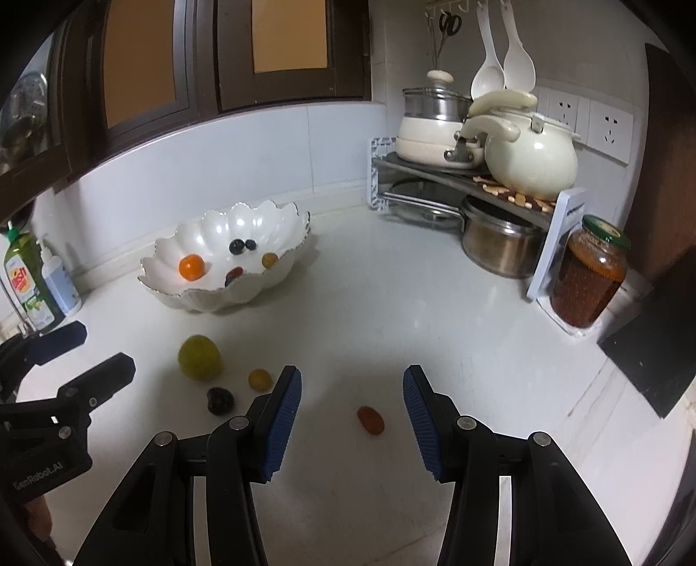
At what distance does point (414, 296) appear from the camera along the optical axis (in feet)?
1.132

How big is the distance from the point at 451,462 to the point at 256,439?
0.058 m

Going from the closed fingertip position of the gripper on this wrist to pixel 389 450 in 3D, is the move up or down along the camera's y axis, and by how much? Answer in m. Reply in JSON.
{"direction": "down", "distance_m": 0.087}

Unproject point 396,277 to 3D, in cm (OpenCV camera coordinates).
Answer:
(6.3, -3.1, 37.9)

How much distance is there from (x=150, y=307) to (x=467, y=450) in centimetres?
45.1

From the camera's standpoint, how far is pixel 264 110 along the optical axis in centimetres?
40.3

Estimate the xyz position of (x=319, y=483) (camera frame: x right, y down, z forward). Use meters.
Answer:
(-0.025, 0.143, 0.173)

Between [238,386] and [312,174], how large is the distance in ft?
1.481

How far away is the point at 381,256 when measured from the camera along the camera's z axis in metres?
0.422

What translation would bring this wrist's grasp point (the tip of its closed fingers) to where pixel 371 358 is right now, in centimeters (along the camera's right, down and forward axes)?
(1.9, 2.5, 14.0)

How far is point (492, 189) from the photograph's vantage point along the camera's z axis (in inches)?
12.60

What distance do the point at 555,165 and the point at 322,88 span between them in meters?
0.493

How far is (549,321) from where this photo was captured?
0.296 meters

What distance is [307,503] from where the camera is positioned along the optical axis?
0.159m

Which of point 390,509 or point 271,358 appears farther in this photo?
point 271,358

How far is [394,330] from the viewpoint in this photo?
0.983 ft

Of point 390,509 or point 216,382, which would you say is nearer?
point 390,509

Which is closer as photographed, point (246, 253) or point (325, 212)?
point (246, 253)

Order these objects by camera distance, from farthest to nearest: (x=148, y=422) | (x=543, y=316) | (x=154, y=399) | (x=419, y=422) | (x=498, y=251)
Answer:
(x=498, y=251) > (x=543, y=316) > (x=154, y=399) > (x=148, y=422) > (x=419, y=422)

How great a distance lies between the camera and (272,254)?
14.95 inches

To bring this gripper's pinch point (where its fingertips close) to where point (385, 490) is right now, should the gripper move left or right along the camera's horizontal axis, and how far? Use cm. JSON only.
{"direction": "right", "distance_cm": 2.4}

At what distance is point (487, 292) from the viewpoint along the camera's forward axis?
0.348 meters

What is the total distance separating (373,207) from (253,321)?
401 mm

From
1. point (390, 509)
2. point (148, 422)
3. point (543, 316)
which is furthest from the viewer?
point (543, 316)

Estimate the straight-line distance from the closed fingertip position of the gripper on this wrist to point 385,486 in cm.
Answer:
11.8

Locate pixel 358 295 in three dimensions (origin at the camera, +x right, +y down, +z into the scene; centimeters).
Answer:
(0.8, -0.4, 34.8)

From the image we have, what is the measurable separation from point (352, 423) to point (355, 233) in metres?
0.356
